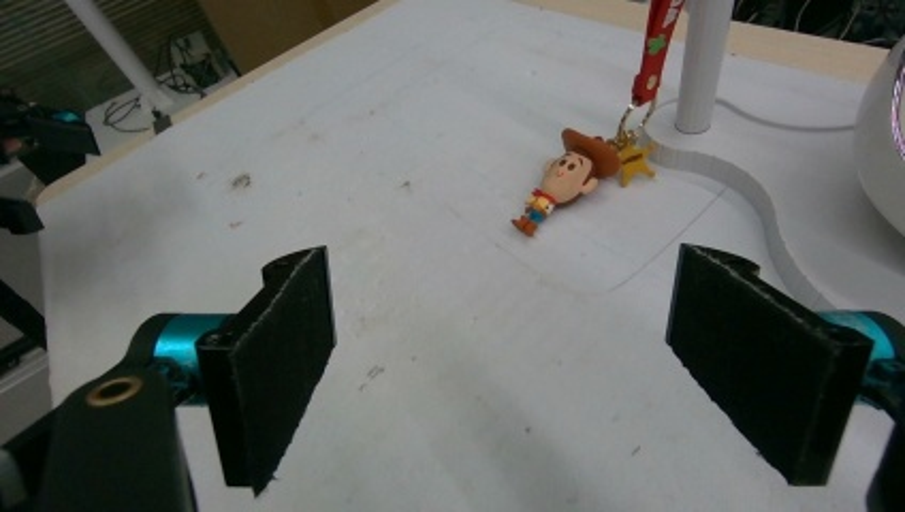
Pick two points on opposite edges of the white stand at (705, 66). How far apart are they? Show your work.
Physical size ≈ 1.9 cm
Endpoints: (685, 64), (721, 68)
Size in pixels = √((721 - 685)² + (68 - 64)²) = 36 px
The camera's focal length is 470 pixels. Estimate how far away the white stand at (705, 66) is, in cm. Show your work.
Depth = focal length × physical size / size in pixels = 470 × 1.9 / 36 = 24.8 cm
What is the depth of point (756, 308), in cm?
7.8
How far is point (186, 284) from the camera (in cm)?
32.0
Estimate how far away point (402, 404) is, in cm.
22.3
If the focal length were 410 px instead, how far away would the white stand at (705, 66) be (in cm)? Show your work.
Depth = focal length × physical size / size in pixels = 410 × 1.9 / 36 = 21.6 cm
